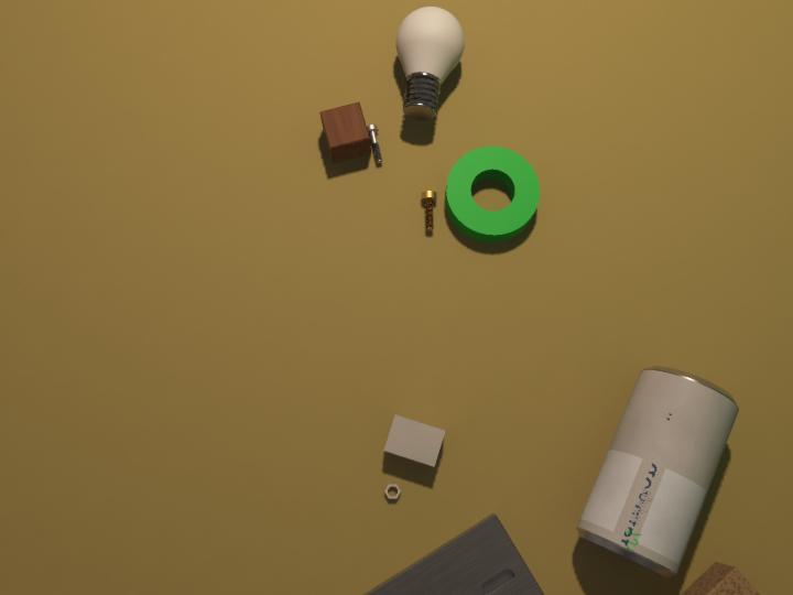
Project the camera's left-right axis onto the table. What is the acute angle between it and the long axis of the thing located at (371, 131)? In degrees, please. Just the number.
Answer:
77
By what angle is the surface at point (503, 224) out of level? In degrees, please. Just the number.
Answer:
0
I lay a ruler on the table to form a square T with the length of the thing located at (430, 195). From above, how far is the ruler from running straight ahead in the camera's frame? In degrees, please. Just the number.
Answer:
89
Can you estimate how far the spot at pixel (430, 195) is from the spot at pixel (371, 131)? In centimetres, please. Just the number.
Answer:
7
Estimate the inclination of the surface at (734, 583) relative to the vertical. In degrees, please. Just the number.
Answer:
90
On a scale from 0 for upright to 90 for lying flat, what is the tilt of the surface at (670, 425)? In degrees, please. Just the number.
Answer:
70
